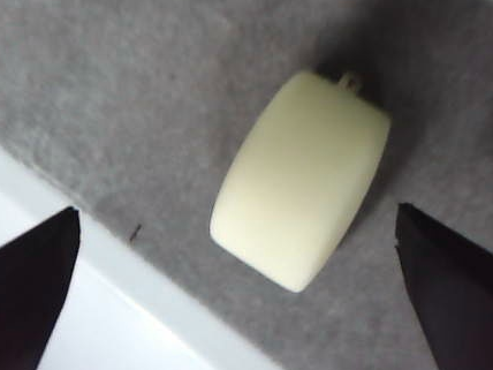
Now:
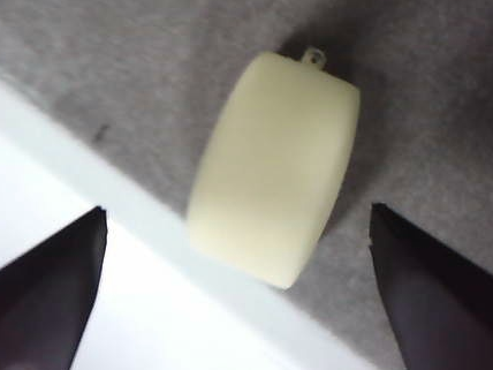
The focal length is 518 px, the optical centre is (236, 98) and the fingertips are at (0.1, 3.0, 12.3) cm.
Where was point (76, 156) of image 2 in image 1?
[113, 251]
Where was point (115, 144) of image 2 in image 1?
[148, 243]
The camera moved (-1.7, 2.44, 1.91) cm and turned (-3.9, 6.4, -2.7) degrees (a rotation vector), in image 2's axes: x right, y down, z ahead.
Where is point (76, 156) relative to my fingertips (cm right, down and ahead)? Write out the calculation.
In image 1: (113, 251)
Lens distortion: small
Without the rotation = (113, 251) rotated by (3.9, -6.4, 2.7) degrees = (46, 210)
Shift in y = 210 - 156 = 54 px
Pixels from centre = 210 - 98 = 112 px
Depth = (focal length * move down - pixels from centre * move ahead) / shift = (518 * 2.44 - 112 * 1.91) / 54 = (1263.92 - 213.92) / 54 = 1050 / 54 = 19.4 cm
Right of the camera = (x - centre x) * depth / focal length = (76 - 236) * 19.4 / 518 = -6.0 cm
Down from the camera = (y - centre y) * depth / focal length = (156 - 98) * 19.4 / 518 = 2.2 cm
Offset = (right, down, depth) - fingertips = (-6.0, 2.2, 19.4) - (0.1, 3.0, 12.3) = (-6.1, -0.8, 7.1) cm
Would closing now pinch that exact spot? no
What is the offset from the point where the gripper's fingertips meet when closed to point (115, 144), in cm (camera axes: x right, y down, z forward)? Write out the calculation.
In image 1: (148, 243)
Lens distortion: small
Without the rotation = (148, 243) rotated by (3.9, -6.4, 2.7) degrees = (83, 203)
Shift in y = 203 - 144 = 59 px
Pixels from centre = 203 - 98 = 105 px
Depth = (focal length * move down - pixels from centre * move ahead) / shift = (518 * 2.44 - 105 * 1.91) / 59 = (1263.92 - 200.55) / 59 = 1063.37 / 59 = 18.0 cm
Right of the camera = (x - centre x) * depth / focal length = (115 - 236) * 18.0 / 518 = -4.2 cm
Down from the camera = (y - centre y) * depth / focal length = (144 - 98) * 18.0 / 518 = 1.6 cm
Offset = (right, down, depth) - fingertips = (-4.2, 1.6, 18.0) - (0.1, 3.0, 12.3) = (-4.3, -1.4, 5.7) cm
Would closing now pinch that exact spot? no
